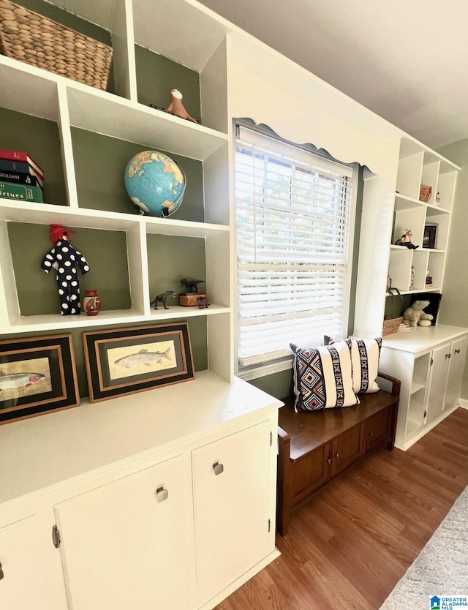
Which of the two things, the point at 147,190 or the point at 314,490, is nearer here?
the point at 147,190

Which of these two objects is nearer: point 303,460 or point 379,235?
point 303,460

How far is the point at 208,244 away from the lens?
136cm

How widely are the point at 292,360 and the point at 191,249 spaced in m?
1.08

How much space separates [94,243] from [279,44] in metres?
1.48

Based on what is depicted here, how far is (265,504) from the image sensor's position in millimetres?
1155

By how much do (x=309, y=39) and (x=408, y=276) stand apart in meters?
1.87

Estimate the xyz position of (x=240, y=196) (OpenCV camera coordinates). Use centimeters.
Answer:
(4, -64, 150)

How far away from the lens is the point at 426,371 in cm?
207

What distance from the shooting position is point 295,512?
1438mm

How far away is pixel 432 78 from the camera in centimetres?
162

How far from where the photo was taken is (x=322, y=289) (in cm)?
200

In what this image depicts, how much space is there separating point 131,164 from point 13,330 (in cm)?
73

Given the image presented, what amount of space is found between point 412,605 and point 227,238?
1.76 metres

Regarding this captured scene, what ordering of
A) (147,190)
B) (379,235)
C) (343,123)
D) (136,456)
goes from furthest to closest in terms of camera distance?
(379,235), (343,123), (147,190), (136,456)

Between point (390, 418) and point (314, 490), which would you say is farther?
point (390, 418)

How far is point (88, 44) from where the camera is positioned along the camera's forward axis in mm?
837

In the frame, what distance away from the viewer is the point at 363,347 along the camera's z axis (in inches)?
71.6

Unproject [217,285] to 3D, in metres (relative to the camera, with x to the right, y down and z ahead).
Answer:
(-0.08, -0.10, 1.30)

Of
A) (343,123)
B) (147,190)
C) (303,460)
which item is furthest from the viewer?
(343,123)

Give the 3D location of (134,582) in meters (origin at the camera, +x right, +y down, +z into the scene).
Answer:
(-0.33, 0.92, 0.84)

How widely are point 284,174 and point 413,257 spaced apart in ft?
5.53

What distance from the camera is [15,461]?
0.75 meters
